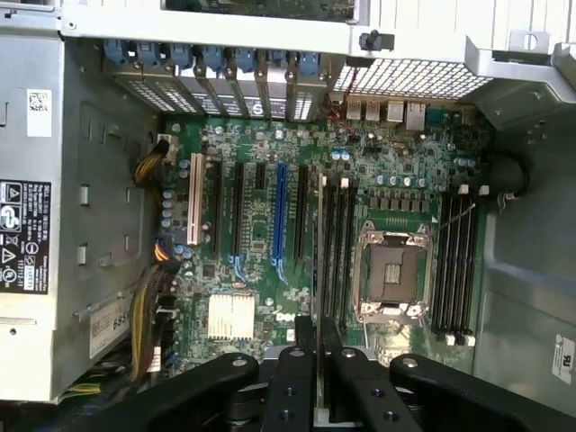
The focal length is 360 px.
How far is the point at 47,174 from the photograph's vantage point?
7.74 inches

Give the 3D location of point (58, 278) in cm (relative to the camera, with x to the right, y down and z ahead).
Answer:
(-13.1, 3.3, 20.0)

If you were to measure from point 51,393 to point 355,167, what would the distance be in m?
0.293

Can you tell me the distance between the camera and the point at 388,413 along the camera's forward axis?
0.076 meters

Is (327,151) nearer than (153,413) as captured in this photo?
No

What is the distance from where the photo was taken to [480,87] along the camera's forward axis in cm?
27.0

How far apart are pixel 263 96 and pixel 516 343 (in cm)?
29.4

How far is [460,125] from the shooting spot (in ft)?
1.131

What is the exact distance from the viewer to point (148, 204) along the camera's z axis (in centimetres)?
32.7

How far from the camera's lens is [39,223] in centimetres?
19.8

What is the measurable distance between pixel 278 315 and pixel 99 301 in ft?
0.543

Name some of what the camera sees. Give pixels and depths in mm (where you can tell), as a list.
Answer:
- ram [320, 262]
- CPU socket [391, 271]: 351 mm

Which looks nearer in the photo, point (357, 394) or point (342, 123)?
point (357, 394)

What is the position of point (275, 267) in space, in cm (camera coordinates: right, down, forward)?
(-1.1, 4.7, 35.1)

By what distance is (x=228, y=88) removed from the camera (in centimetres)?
25.7

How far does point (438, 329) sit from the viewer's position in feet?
1.137

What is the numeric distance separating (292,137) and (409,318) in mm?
213

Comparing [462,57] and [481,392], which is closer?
[481,392]
